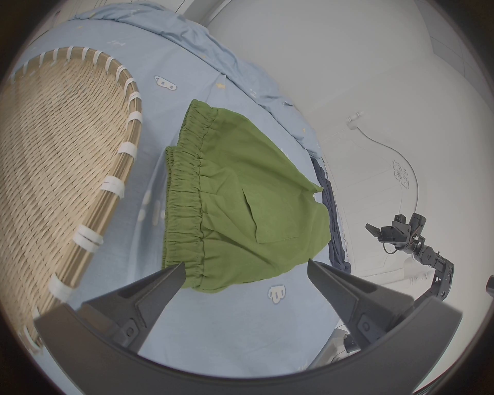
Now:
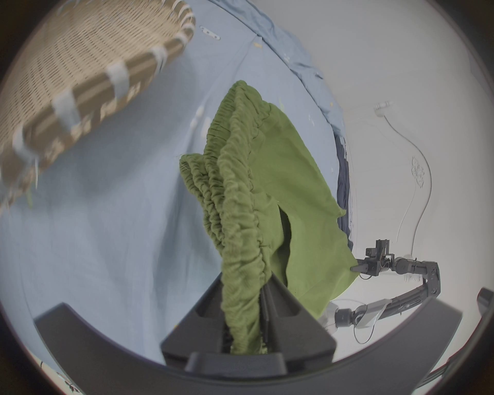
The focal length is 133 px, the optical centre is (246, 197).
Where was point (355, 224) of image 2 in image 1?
[349, 242]
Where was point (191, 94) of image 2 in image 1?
[136, 173]
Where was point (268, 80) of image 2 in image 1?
hidden
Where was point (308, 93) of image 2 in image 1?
[279, 124]
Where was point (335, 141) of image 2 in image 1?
[313, 165]
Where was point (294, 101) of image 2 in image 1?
hidden
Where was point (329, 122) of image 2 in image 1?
[304, 148]
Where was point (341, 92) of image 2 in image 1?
[313, 114]
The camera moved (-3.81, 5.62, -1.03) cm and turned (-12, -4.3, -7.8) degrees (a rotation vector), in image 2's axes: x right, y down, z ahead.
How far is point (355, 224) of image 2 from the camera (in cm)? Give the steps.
In image 1: (349, 242)
Lens distortion: too large to triangulate
Depth by eye ≈ 79.0 cm
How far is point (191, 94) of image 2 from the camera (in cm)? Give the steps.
In image 1: (136, 173)
Lens distortion: too large to triangulate
Depth by eye ≈ 12.7 cm
